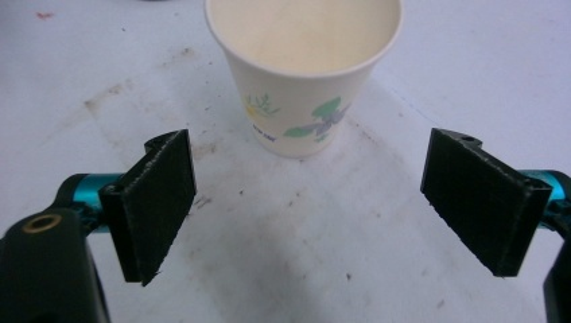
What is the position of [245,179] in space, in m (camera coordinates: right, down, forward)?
(-0.021, 0.010, 0.160)

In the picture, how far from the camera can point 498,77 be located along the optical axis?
19.5cm

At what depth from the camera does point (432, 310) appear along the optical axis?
13.6cm

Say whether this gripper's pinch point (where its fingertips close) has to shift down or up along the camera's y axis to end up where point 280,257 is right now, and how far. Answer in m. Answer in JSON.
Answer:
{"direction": "down", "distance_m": 0.041}

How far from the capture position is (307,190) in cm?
15.9

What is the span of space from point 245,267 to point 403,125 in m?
0.122

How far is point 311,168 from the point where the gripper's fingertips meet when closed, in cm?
5.2

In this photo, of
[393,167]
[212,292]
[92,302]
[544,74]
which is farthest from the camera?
[544,74]

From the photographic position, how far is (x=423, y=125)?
17.8 cm

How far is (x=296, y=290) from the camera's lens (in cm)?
13.8

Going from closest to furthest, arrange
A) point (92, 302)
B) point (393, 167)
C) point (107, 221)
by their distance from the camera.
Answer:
1. point (92, 302)
2. point (107, 221)
3. point (393, 167)

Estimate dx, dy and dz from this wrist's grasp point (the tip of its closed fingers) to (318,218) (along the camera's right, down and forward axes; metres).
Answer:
(0.009, 0.023, 0.040)

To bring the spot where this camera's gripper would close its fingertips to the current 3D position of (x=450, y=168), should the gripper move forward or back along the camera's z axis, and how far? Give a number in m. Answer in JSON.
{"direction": "back", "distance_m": 0.022}

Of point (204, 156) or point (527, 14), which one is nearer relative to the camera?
point (204, 156)

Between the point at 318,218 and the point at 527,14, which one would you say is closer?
the point at 318,218

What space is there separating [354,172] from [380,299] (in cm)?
6.5

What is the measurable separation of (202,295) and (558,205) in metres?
0.135

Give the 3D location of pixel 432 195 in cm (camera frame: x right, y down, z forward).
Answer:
(5.1, 1.2, 10.0)

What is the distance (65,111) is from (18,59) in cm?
5.8

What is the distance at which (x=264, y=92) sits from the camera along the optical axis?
11.1cm

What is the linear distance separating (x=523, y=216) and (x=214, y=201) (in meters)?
0.128

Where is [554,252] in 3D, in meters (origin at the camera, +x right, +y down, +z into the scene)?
(0.137, 0.047, 0.148)

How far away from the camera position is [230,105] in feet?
0.592

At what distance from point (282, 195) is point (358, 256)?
4.9 centimetres

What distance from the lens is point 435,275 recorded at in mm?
142

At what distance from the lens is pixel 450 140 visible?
8.9 cm

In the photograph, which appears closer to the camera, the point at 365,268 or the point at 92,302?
the point at 92,302
